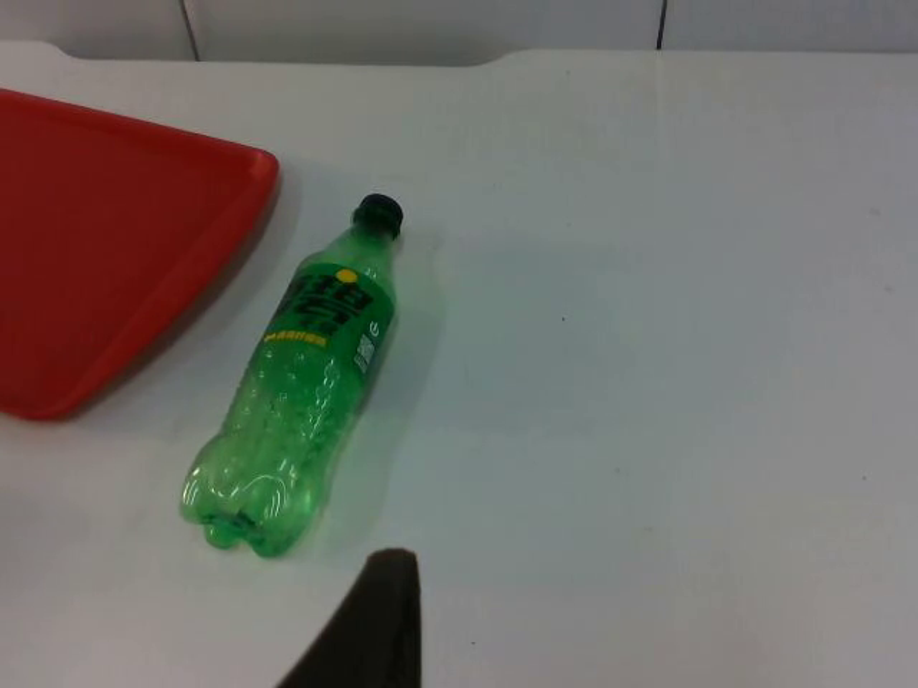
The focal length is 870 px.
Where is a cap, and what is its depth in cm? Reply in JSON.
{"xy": [377, 211], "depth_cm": 54.4}
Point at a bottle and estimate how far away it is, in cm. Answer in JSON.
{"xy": [256, 483], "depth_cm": 40.5}
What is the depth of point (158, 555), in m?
0.44
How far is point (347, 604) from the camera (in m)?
0.10
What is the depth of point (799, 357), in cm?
50.2
